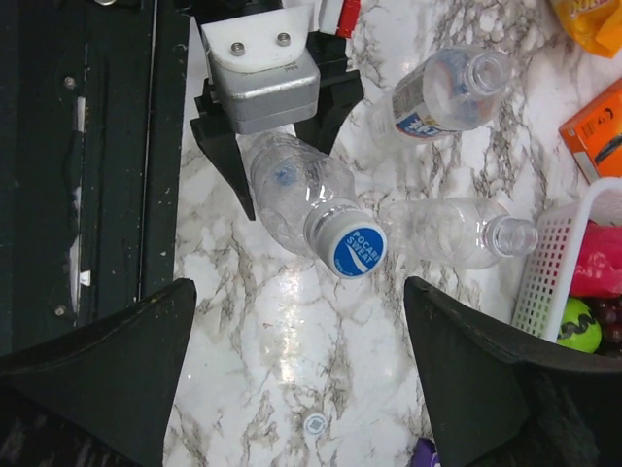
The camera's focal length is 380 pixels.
(1) If the camera image were flipped horizontally, on which side of the labelled bottle seen at (450, 96) would the whitish round plastic cap seen at (316, 423) appear, right or left?
1: left 2: right
Solution: 2: right
(2) Assuming the labelled bottle seen at (450, 96) and the whitish round plastic cap seen at (316, 423) were identical in real size, which would cover fewer pixels, the whitish round plastic cap seen at (316, 423) or the labelled bottle seen at (450, 96)?
1: the labelled bottle 2: the whitish round plastic cap
Solution: 2: the whitish round plastic cap
(3) Which side of the labelled bottle seen at (450, 96) is its near side to the gripper, left or right, as the camera sees it?
1: left 2: right
Solution: 1: left
